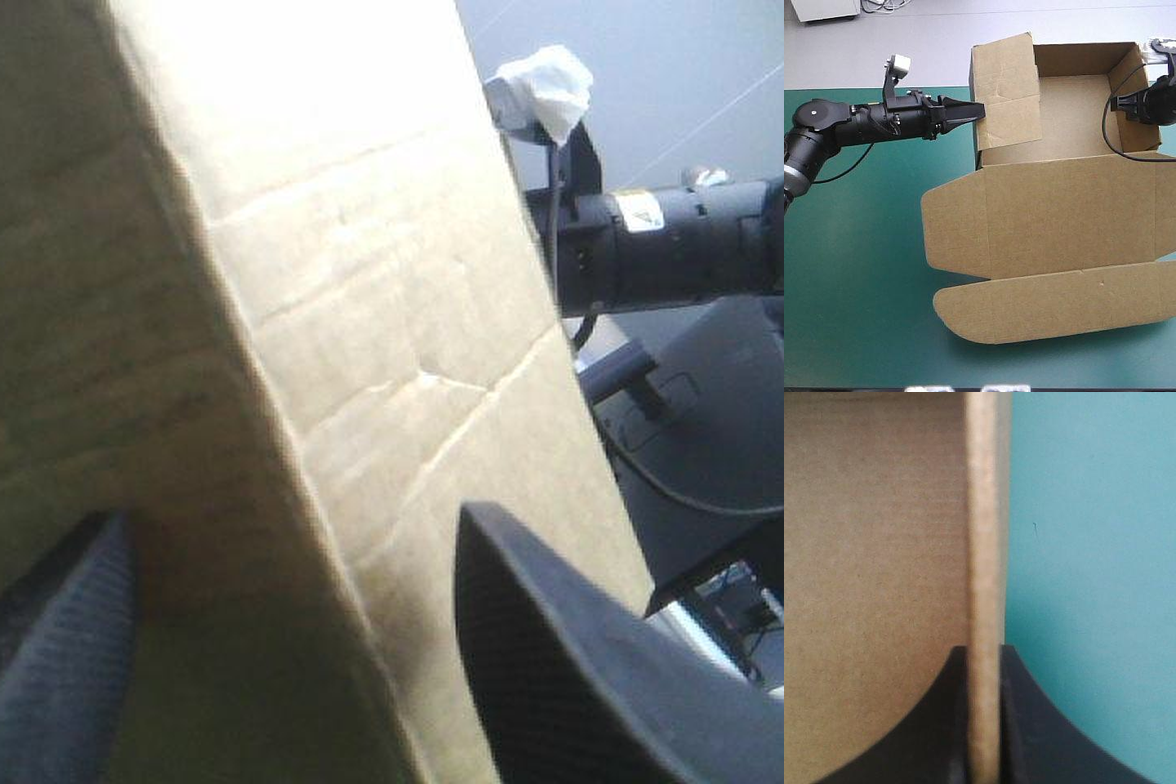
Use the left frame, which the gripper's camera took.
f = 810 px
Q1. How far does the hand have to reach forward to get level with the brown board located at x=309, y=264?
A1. 0.7 inches.

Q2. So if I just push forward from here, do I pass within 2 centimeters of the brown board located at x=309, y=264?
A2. No.

